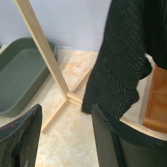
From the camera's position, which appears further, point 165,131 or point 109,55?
point 165,131

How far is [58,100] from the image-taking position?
53.4 centimetres

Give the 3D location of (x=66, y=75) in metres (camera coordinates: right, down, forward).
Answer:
(-0.064, -0.027, 0.592)

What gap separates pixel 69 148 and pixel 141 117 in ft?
0.702

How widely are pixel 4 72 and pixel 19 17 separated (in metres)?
0.241

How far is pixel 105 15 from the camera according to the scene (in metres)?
0.516

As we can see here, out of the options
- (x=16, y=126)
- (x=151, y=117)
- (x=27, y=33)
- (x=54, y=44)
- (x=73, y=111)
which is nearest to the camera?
(x=16, y=126)

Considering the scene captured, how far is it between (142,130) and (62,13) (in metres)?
0.454

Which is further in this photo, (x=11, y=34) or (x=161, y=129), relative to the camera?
(x=11, y=34)

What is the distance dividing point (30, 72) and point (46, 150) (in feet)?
1.070

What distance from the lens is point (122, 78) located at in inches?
10.21

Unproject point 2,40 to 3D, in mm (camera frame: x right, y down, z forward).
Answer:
(-421, -222, 804)

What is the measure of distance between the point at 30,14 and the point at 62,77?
0.619 ft

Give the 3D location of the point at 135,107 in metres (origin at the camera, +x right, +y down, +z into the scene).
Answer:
(0.148, 0.068, 0.468)

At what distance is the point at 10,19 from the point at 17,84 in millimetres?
290

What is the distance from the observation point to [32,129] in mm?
108

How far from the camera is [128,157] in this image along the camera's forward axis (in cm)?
6.3

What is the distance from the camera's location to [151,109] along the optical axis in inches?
17.59

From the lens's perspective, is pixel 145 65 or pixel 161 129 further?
pixel 161 129

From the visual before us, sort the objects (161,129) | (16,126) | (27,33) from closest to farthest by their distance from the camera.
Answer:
(16,126), (161,129), (27,33)

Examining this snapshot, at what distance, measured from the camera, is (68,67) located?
0.617m

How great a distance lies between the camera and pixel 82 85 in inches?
21.68

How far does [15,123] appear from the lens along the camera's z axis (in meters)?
0.094
